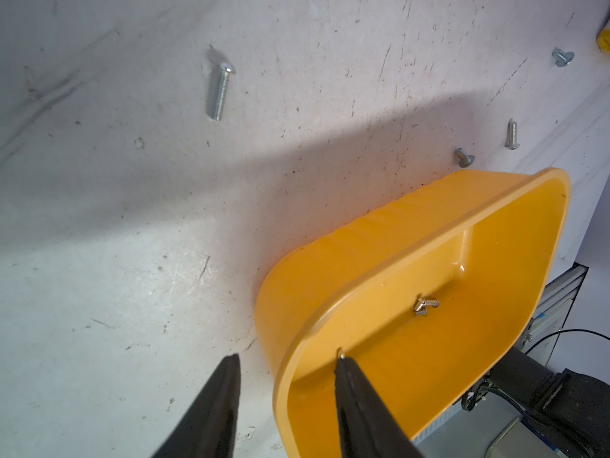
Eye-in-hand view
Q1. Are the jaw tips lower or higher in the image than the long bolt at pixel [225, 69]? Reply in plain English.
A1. The jaw tips are lower in the image.

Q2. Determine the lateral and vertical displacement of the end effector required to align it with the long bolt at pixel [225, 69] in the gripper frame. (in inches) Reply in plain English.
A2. Depth aside, aligning with the long bolt at pixel [225, 69] needs a move of 1.1 inches left and 3.7 inches up.

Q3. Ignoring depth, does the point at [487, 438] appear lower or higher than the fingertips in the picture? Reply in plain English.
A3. The point at [487, 438] is lower in the picture.

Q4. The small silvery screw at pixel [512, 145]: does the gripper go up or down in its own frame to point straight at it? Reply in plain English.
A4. To aim directly at the small silvery screw at pixel [512, 145], the end effector must shift, in its own frame, up.

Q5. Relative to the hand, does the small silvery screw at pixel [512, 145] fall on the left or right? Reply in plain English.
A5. To center on the small silvery screw at pixel [512, 145], the arm must translate right.

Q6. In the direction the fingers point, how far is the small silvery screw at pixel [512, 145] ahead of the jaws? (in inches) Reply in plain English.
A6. Moving straight along its axis, the tool tip reaches the level of the small silvery screw at pixel [512, 145] after 7.3 inches.

